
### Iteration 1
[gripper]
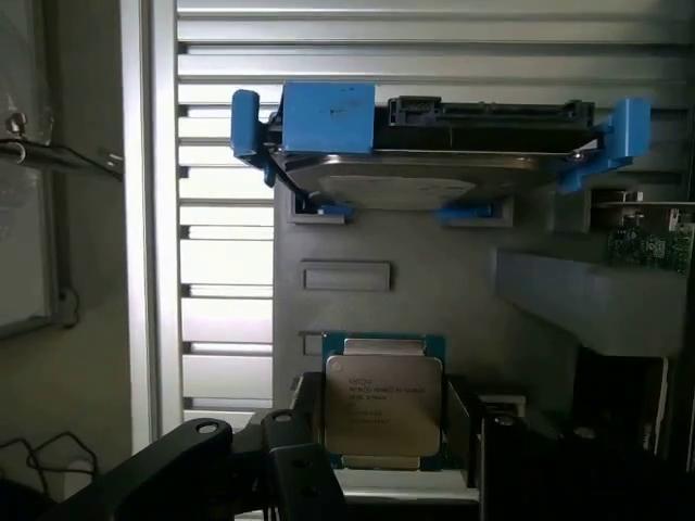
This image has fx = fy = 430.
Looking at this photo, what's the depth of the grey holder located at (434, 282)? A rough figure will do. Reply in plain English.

Looks like 28 centimetres.

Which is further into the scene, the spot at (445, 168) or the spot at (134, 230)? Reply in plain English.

The spot at (134, 230) is deeper.

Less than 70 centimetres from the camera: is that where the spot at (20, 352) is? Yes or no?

No


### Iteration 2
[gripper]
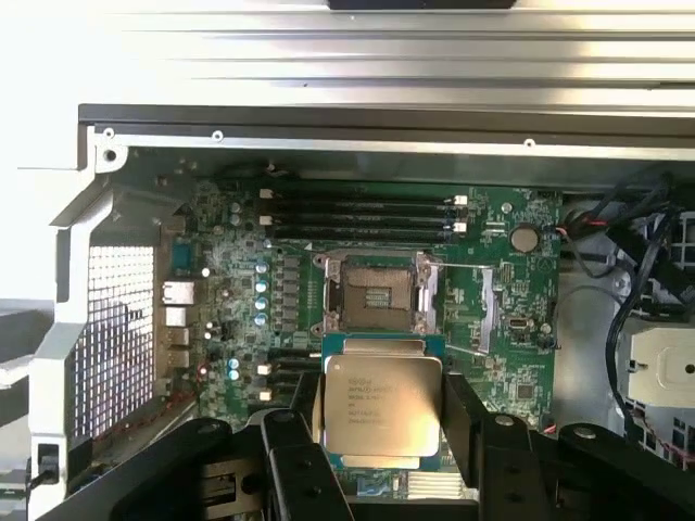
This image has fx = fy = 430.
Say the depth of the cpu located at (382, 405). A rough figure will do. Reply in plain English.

14 centimetres from the camera.

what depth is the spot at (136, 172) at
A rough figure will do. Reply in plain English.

Its depth is about 23 centimetres.

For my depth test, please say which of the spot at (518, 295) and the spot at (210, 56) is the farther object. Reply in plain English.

The spot at (518, 295), it's more distant.

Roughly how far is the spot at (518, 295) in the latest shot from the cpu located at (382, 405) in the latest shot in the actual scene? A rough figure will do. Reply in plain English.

~24 centimetres

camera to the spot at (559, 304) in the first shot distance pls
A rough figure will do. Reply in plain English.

It's 18 centimetres away.

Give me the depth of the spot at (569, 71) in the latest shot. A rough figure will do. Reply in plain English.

Roughly 18 centimetres from the viewpoint.

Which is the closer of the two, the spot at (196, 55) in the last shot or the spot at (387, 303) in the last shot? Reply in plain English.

The spot at (196, 55) in the last shot is nearer.

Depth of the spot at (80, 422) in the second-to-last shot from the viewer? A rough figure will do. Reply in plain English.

Approximately 116 centimetres.

